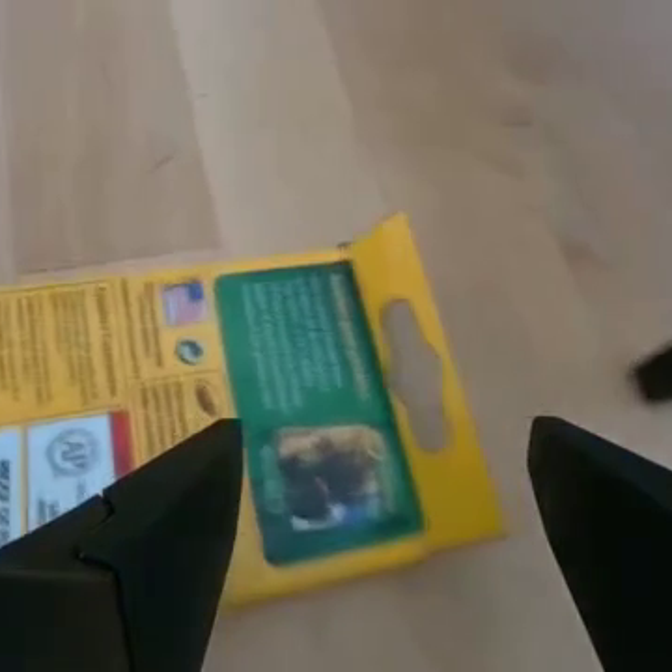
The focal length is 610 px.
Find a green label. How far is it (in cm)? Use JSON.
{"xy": [329, 473], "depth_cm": 12.6}
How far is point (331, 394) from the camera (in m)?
0.133
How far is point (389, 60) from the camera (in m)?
0.195
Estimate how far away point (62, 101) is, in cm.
16.5
